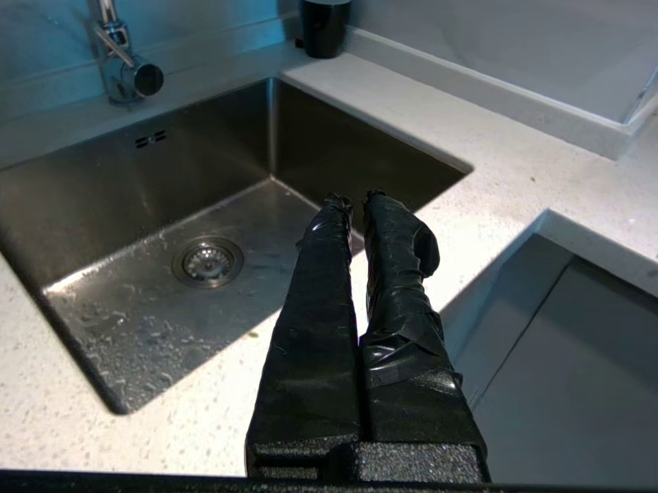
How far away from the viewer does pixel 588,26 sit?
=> Roughly 57.6 cm.
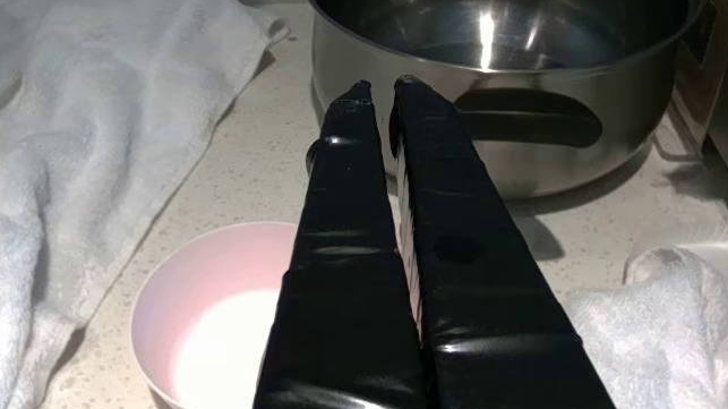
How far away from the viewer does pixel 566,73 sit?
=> Roughly 36.3 cm.
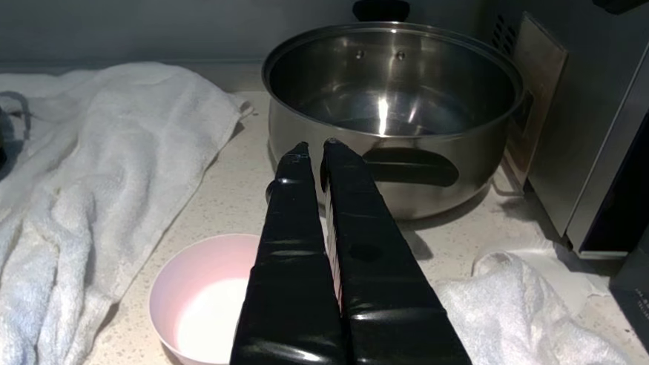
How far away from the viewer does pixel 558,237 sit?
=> Roughly 46.3 cm.
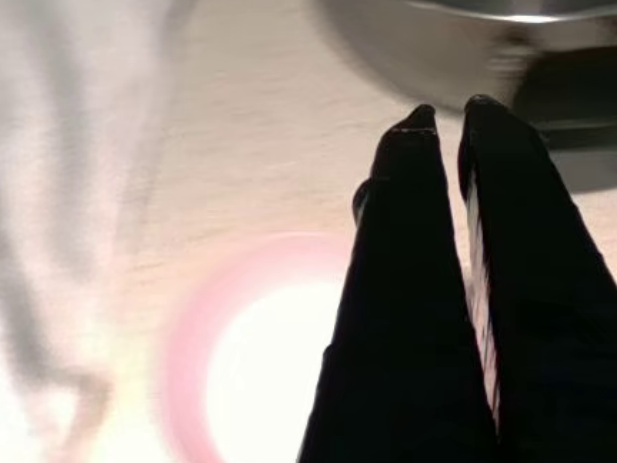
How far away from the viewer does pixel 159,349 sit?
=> Roughly 43.9 cm.
